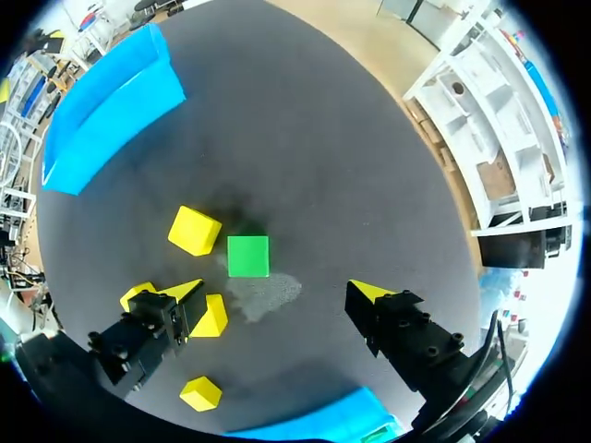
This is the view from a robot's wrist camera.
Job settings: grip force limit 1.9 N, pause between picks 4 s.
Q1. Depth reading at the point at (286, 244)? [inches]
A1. 6.3 in

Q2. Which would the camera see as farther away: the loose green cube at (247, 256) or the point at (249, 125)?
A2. The point at (249, 125)

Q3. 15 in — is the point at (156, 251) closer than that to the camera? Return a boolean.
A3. True

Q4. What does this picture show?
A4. A wide-angle view shows two black gripper jaws with yellow tips over a dark round-edged table with yellow and green blocks and blue bins, in a cluttered room.

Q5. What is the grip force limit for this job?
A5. The grip force limit is 1.9 N.

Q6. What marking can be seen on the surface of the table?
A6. There is an irregular pale grey patch on the dark tabletop.

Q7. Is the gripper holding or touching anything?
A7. The left jaw is right by a yellow block, but it isn't clear whether it is touching it, and nothing is clearly held.

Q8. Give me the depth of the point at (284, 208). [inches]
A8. 6.4 in

